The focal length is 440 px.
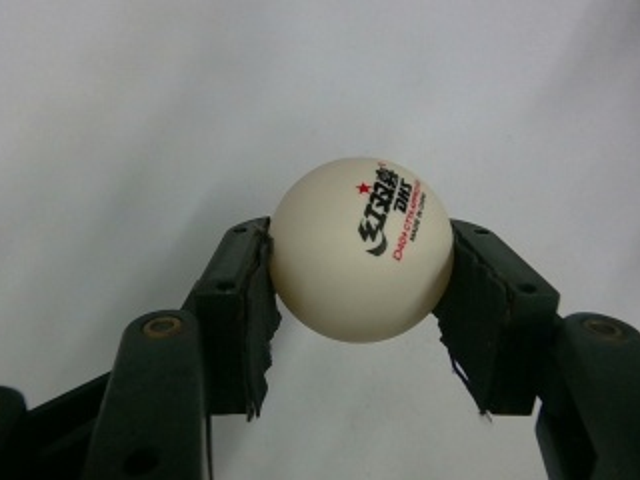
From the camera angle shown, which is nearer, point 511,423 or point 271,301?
point 271,301

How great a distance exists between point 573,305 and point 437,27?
0.433ft

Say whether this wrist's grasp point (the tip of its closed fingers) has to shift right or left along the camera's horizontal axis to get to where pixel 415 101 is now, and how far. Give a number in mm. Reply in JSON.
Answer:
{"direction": "right", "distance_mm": 31}

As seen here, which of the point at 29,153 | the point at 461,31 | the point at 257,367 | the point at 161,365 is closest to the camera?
the point at 161,365

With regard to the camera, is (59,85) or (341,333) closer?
(341,333)

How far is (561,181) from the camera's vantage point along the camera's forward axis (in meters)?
0.187

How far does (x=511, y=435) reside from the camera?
0.178 m

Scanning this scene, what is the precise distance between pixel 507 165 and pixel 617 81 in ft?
0.215

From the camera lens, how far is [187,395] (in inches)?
2.23

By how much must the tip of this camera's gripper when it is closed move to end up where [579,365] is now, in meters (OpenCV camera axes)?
(0.029, 0.010, -0.051)

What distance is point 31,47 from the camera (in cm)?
16.8

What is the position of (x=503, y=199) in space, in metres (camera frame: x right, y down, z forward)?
(0.077, -0.017, 0.184)

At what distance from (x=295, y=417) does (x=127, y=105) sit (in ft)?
0.458

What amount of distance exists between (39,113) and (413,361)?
177 millimetres

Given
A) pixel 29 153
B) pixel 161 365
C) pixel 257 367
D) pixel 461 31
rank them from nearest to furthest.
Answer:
pixel 161 365 → pixel 257 367 → pixel 29 153 → pixel 461 31

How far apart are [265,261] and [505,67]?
15.4cm

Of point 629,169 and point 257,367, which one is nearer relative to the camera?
point 257,367

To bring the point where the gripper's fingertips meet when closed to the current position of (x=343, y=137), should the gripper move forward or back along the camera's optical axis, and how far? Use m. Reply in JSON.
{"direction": "forward", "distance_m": 0.065}

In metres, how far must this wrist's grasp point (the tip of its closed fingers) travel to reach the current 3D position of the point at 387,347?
0.073

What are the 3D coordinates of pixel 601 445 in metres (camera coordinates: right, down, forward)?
(0.033, 0.024, 0.052)

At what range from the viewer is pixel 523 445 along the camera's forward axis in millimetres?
178

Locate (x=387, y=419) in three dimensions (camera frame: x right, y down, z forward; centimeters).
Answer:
(2.7, 7.1, 17.3)

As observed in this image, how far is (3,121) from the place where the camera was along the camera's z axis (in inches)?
6.50

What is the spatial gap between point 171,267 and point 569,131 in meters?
0.177

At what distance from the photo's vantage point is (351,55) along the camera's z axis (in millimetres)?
181

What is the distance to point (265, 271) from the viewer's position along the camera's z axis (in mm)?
92

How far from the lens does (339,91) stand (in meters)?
0.180
